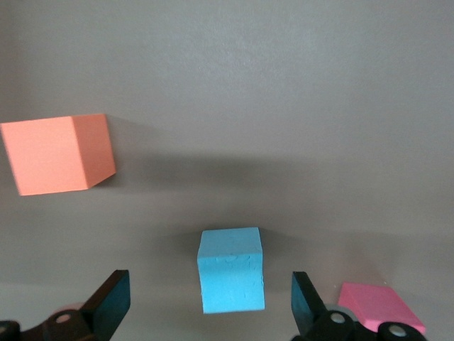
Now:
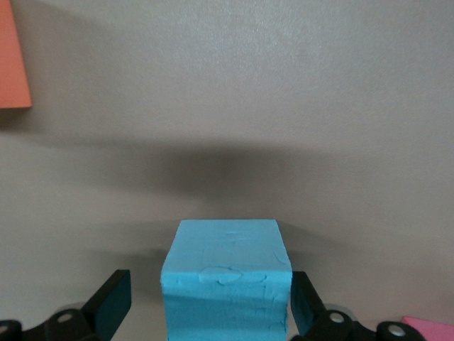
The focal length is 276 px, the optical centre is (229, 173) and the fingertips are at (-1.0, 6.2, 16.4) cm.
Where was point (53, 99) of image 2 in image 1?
[127, 168]
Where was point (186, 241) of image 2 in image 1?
[207, 242]
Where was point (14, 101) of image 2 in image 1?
[108, 172]
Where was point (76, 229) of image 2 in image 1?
[142, 240]
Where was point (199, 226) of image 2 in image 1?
[214, 234]
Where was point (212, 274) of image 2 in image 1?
[223, 257]
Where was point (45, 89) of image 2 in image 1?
[123, 162]
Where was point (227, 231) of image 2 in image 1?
[229, 235]
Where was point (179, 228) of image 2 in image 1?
[202, 235]
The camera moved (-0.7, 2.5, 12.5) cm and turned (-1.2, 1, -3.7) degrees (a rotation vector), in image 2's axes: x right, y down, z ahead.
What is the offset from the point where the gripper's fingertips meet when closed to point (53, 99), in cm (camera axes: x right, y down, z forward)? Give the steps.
Match in image 1: (127, 168)
Lens distortion: small
Corrected for the turn = (127, 168) rotated by (1.2, -1, 3.7) degrees = (122, 155)
Shift in x = 122 - 53 = 69 px
Pixels from centre = 122 - 229 = -107 px
Depth = (focal length * move right - pixels from centre * move ahead) / shift = (276 * (-0.7) - (-107) * 12.5) / 69 = (-193.2 - (-1337.5)) / 69 = 1144.3 / 69 = 16.6 cm
Right of the camera: about -10.7 cm
Down from the camera: about -4.5 cm
Offset = (right, down, depth) - fingertips = (-10.7, -4.5, 16.6) - (-1.0, 6.2, 16.4) = (-9.7, -10.7, 0.2) cm
Between the fingers? no
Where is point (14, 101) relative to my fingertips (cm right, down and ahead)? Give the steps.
Match in image 1: (108, 172)
Lens distortion: small
Corrected for the turn = (108, 172) rotated by (1.2, -1, 3.7) degrees = (103, 158)
Shift in x = 103 - 14 = 89 px
Pixels from centre = 103 - 229 = -126 px
Depth = (focal length * move right - pixels from centre * move ahead) / shift = (276 * (-0.7) - (-126) * 12.5) / 89 = (-193.2 - (-1575)) / 89 = 1381.8 / 89 = 15.5 cm
Right of the camera = (x - centre x) * depth / focal length = (14 - 229) * 15.5 / 276 = -12.1 cm
Down from the camera = (y - centre y) * depth / focal length = (101 - 173) * 15.5 / 276 = -4.0 cm
Offset = (right, down, depth) - fingertips = (-12.1, -4.0, 15.5) - (-1.0, 6.2, 16.4) = (-11.1, -10.2, -0.9) cm
Between the fingers? no
